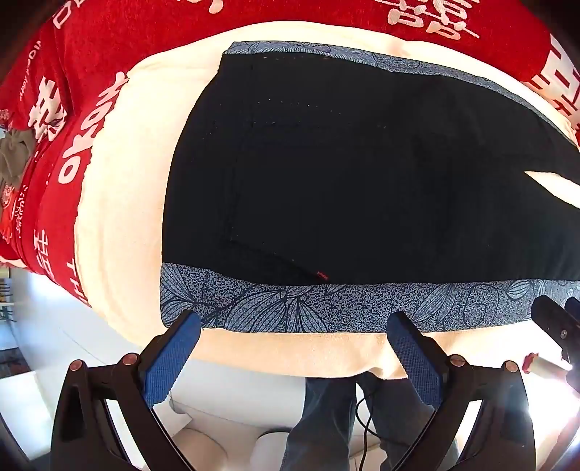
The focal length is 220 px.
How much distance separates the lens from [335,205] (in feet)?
0.597

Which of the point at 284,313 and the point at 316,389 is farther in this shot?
the point at 316,389

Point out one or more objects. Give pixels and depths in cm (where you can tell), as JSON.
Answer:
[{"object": "cream cloth", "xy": [120, 203], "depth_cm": 22.1}, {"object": "thin black cable", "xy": [363, 409]}]

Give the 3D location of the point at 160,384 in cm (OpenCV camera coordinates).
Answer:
(-5.1, 5.3, 6.2)

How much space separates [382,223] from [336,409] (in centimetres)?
43.8

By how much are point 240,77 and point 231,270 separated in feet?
0.740

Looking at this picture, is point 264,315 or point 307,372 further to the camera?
point 307,372

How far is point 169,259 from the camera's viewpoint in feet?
0.565

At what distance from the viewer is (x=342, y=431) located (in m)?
0.327

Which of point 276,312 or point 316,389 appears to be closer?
point 276,312

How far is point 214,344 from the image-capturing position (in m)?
0.213

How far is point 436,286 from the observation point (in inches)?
6.61

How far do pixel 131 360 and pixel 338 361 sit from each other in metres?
0.198

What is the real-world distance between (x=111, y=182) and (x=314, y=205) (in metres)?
0.277

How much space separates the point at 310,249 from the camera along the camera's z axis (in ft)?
0.592

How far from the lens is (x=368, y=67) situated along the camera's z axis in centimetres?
22.3

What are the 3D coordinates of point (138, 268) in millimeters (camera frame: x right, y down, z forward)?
(-180, 25, 215)

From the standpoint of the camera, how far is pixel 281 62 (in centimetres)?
21.2
